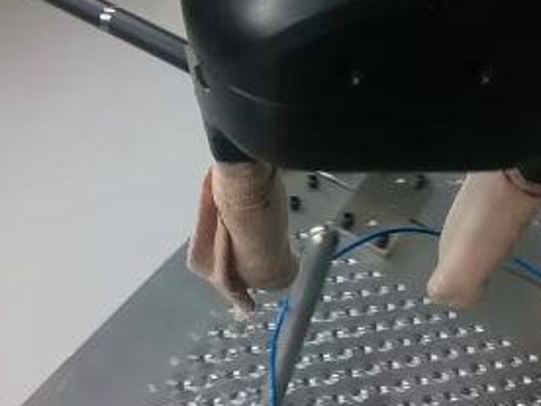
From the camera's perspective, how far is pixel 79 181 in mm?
1234

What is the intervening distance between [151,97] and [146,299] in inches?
45.55

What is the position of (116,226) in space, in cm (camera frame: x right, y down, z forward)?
(-29.1, 4.6, 117.3)

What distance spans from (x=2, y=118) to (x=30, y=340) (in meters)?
0.571

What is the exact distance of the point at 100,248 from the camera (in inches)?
44.52

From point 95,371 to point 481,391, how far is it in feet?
0.760

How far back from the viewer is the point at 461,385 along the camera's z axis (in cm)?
36.2

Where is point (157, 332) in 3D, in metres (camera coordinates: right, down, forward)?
(-0.067, 0.077, 0.361)

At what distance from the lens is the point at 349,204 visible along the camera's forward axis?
455mm

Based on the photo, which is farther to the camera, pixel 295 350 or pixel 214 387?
pixel 214 387

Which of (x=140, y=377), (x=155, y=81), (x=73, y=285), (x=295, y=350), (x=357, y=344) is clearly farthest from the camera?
(x=155, y=81)

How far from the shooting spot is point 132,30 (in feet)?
2.110

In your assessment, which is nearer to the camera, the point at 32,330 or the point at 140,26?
the point at 140,26

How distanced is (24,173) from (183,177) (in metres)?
0.301

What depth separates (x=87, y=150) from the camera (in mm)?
1306

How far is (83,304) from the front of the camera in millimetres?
1051

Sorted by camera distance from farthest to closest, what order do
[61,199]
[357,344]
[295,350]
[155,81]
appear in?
[155,81], [61,199], [357,344], [295,350]

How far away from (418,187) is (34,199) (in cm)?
89.9

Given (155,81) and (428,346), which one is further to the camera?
(155,81)

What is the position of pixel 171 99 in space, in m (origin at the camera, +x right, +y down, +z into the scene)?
(-0.235, -0.249, 1.478)

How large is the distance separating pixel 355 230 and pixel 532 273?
0.464 ft

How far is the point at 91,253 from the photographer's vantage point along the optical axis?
1.119 m

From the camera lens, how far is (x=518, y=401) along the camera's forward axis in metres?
0.360
